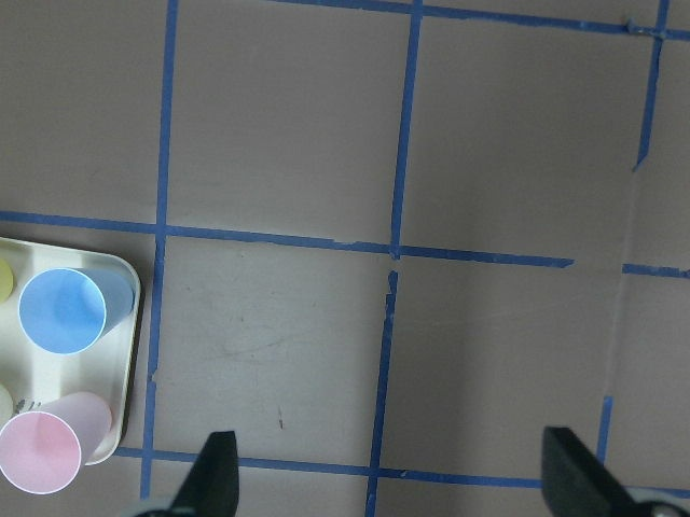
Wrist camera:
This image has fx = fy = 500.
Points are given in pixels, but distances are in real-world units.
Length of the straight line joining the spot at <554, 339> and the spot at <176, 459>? 418 mm
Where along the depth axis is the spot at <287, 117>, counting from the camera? 500 mm
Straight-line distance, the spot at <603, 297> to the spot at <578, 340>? 52 mm
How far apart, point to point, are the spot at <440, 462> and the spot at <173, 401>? 290 mm
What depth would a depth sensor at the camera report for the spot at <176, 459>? 530 mm
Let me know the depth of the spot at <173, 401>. 524 mm
